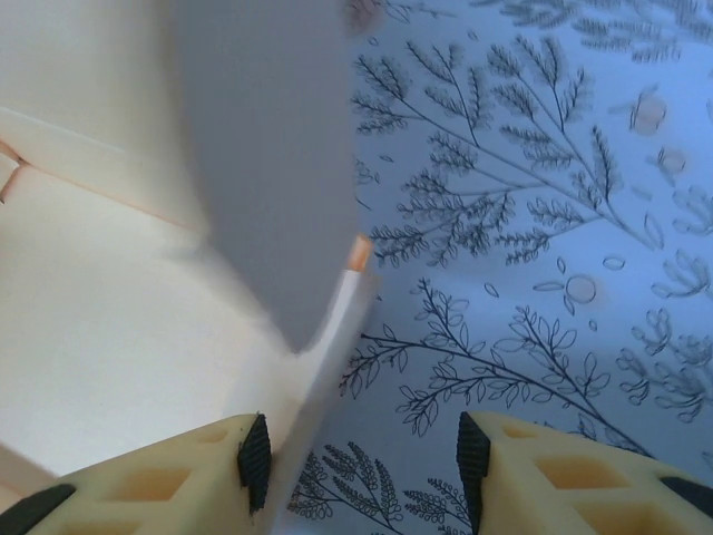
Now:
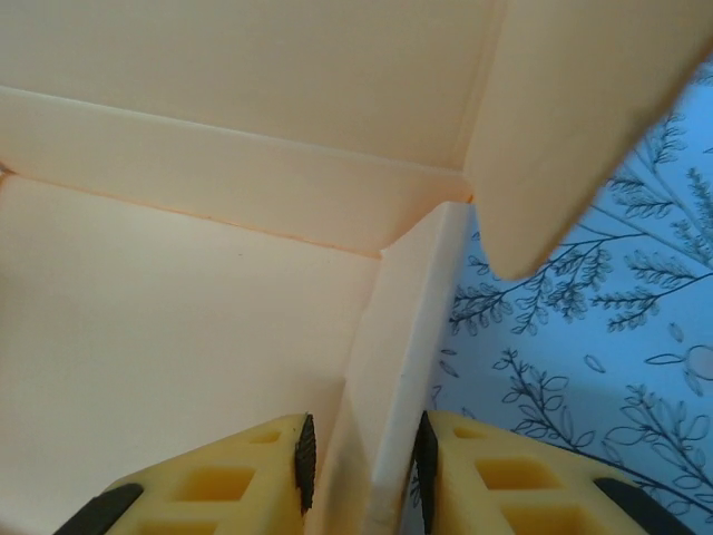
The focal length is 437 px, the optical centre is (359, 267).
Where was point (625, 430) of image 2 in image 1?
[510, 341]
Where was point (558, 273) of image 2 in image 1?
[470, 217]
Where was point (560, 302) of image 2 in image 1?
[469, 241]
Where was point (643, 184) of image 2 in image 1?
[551, 141]
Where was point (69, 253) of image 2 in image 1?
[78, 205]
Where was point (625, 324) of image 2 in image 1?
[520, 259]
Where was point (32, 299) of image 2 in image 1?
[52, 242]
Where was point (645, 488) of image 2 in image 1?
[519, 385]
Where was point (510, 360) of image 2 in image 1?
[424, 287]
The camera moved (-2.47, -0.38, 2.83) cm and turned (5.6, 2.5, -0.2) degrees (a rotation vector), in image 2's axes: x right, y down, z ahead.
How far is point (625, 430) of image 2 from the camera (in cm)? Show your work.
In image 1: (510, 341)
Lens distortion: small
Without the rotation = (510, 341) rotated by (-5.6, -2.5, 0.2) degrees = (492, 385)
Parallax in x = 492 - 625 = -133 px
Pixels from centre = 492 - 359 = 133 px
Depth = (focal length × move right - pixels from centre × move ahead) / parallax = (437 × (-2.47) - 133 × 2.83) / (-133) = (-1079.39 - 376.39) / (-133) = -1455.78 / (-133) = 10.9 cm
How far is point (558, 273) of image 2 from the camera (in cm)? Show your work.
In image 1: (470, 217)
Lens distortion: small
Without the rotation = (470, 217) rotated by (-5.6, -2.5, 0.2) degrees = (449, 261)
Parallax in x = 449 - 558 = -109 px
Pixels from centre = 449 - 359 = 90 px
Depth = (focal length × move right - pixels from centre × move ahead) / parallax = (437 × (-2.47) - 90 × 2.83) / (-109) = (-1079.39 - 254.7) / (-109) = -1334.09 / (-109) = 12.2 cm
